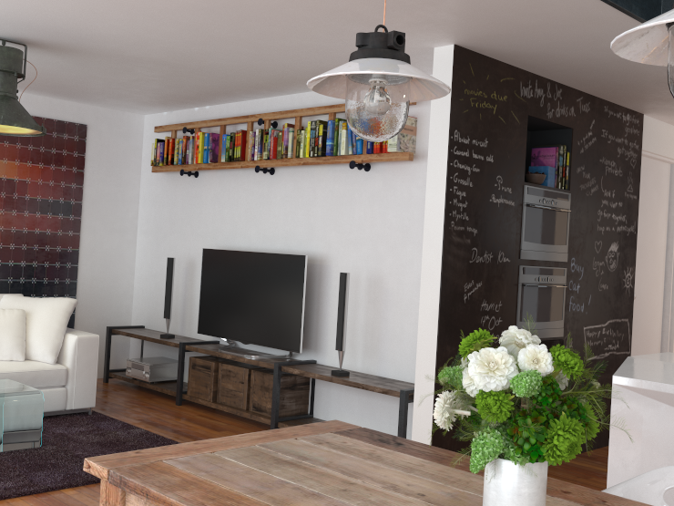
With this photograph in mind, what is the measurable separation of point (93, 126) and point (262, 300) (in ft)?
8.38

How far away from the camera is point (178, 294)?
7.16 metres

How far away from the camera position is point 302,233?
6087 mm

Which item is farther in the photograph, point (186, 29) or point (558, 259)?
point (558, 259)

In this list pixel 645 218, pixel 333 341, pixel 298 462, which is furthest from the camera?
pixel 645 218

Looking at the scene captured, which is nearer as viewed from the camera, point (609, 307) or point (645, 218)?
point (609, 307)

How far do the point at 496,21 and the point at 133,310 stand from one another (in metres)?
4.85

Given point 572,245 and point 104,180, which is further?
point 104,180

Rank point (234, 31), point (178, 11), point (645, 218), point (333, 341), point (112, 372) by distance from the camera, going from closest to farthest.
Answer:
point (178, 11) < point (234, 31) < point (333, 341) < point (645, 218) < point (112, 372)

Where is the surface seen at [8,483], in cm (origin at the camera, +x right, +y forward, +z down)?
(-169, 411, 118)

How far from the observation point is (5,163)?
670cm

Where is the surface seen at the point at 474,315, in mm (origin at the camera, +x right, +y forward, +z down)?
(798, 4760, 366)

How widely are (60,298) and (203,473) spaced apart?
14.0 ft

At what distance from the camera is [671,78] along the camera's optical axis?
1521mm

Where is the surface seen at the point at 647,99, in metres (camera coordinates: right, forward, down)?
(2.18, 5.75, -1.08)

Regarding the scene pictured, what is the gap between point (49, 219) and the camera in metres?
7.01

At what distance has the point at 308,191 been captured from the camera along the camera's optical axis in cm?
606

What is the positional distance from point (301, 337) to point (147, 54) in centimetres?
221

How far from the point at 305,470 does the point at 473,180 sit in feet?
9.43

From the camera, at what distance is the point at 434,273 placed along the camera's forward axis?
14.9ft

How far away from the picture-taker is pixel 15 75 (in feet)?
15.9

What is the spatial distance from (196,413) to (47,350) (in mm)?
1246

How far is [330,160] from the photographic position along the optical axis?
18.7 ft
